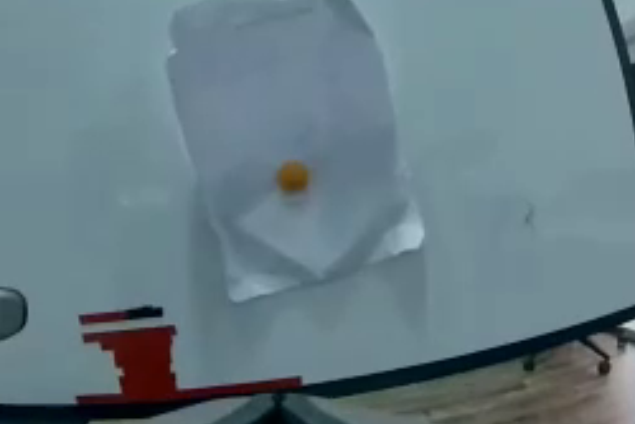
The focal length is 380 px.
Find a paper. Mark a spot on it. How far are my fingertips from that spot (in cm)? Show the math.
Where the fingertips would meet: at (254, 389), depth ≈ 10.7 cm
Paper: at (280, 87), depth ≈ 35.9 cm
Ahead = object depth - fingertip depth = 35.9 - 10.7 = 25.2 cm
Right of the fingertips ≈ 0.9 cm
Down from the fingertips ≈ -17.0 cm
Total distance = sqrt(ahead^2 + right^2 + down^2) = sqrt(25.2^2 + 0.9^2 + (-17.0)^2) = 30.4 cm
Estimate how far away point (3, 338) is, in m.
0.161
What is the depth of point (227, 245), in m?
0.376
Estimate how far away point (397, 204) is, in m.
0.376
